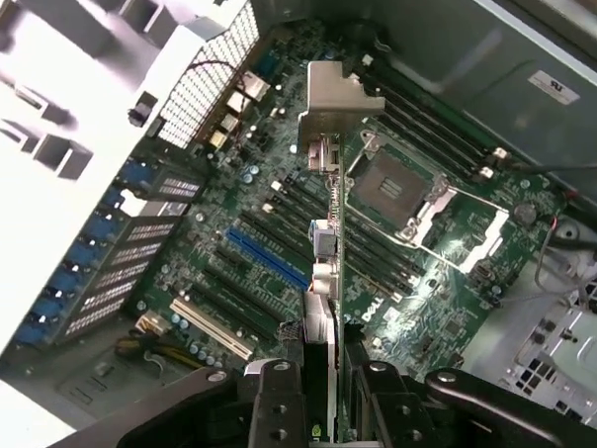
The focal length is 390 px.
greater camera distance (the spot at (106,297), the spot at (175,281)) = spot at (175,281)
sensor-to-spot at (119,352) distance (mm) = 300
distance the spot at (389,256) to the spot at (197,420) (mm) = 287
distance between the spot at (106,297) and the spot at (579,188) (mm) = 415
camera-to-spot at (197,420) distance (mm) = 91
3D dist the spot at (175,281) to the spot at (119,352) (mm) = 83
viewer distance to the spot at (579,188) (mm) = 343
